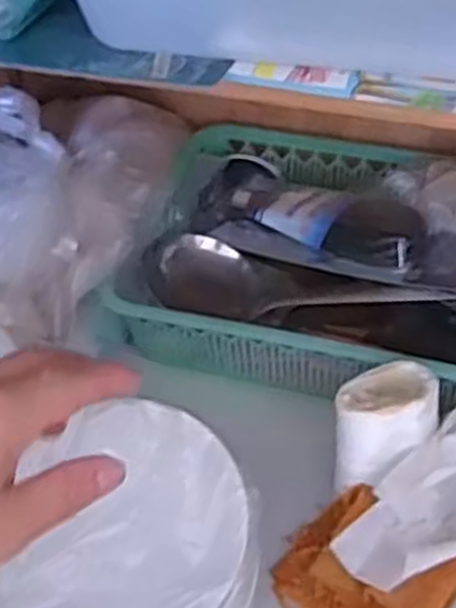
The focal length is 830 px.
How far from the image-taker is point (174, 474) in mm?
443

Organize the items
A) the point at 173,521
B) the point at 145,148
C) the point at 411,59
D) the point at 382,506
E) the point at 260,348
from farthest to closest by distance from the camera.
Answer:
the point at 145,148 > the point at 260,348 > the point at 382,506 > the point at 173,521 > the point at 411,59

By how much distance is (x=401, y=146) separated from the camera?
2.324 ft

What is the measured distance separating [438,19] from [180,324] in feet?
0.972

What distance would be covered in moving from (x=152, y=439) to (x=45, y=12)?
238 millimetres

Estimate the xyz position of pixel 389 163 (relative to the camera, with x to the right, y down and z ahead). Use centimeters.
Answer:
(13.9, -12.1, 69.6)

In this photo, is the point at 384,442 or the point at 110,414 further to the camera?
the point at 384,442

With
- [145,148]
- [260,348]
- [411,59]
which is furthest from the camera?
[145,148]

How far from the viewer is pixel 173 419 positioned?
449 millimetres

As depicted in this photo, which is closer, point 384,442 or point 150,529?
point 150,529

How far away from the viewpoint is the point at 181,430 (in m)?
0.448

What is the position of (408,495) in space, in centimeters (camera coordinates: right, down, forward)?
(10.6, 11.1, 49.3)

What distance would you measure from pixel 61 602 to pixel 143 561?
0.135 feet

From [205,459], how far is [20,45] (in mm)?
245

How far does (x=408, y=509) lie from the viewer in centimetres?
49.3

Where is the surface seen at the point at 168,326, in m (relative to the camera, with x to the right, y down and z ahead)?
(-0.042, 0.015, 0.599)

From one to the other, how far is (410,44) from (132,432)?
0.242 meters

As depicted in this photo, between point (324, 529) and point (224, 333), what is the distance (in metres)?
0.146

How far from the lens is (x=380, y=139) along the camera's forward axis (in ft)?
2.339

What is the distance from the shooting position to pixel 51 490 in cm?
33.8

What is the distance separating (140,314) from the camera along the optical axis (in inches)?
23.79

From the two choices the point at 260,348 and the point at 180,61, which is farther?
the point at 260,348

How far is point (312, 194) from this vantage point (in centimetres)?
65.2
